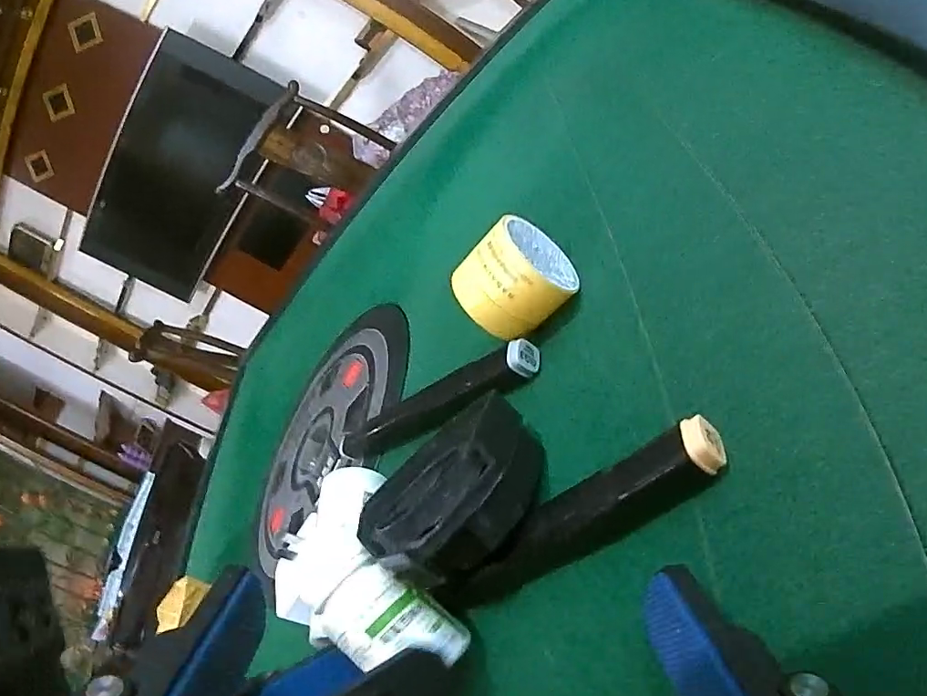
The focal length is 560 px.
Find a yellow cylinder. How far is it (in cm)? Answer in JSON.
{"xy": [518, 276], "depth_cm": 19.4}
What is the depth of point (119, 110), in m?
1.87
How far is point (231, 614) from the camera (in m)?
0.09
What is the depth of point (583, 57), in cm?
31.0
